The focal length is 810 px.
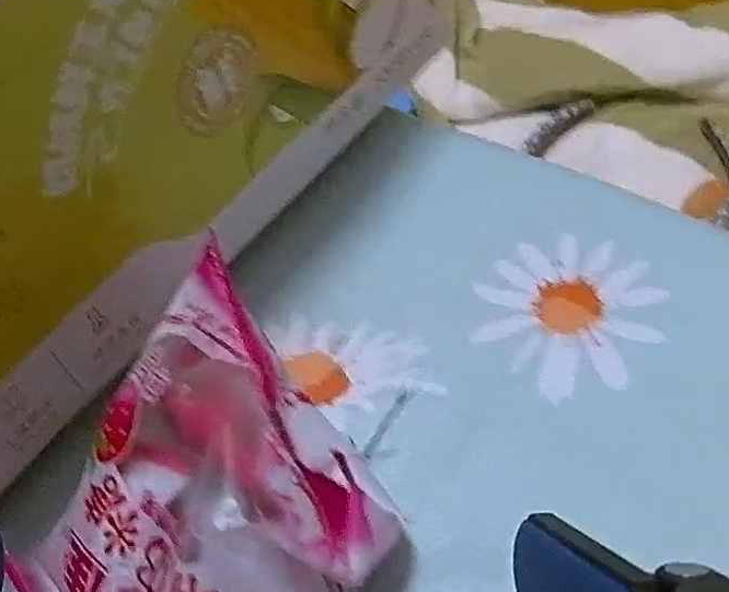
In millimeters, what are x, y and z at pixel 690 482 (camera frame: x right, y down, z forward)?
(80, 43, 183)

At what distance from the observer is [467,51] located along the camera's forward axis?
0.588 metres

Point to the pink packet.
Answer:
(232, 521)

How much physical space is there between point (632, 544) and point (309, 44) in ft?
0.505

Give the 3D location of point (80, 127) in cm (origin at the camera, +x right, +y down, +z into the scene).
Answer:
(-6.0, -3.7, 16.4)

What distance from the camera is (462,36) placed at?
23.50 inches

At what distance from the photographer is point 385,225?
251mm

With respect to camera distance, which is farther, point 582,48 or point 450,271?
point 582,48

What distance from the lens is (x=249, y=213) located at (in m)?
0.230

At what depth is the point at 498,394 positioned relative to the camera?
8.15 inches

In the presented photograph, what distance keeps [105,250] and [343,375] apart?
0.072m

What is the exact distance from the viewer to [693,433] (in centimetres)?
19.0

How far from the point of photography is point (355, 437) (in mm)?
205

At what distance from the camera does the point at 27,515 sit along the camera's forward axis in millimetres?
199

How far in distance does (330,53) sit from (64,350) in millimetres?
112

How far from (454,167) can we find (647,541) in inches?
5.30

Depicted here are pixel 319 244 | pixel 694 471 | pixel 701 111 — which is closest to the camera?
pixel 694 471

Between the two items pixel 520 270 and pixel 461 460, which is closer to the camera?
pixel 461 460
